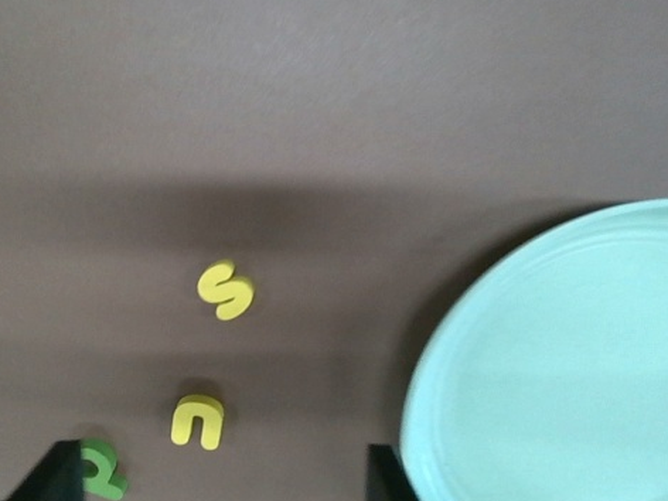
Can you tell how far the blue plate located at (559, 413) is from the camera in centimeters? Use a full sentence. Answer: The camera's distance to the blue plate located at (559, 413) comes out to 24.9 cm.
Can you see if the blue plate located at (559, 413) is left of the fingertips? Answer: no
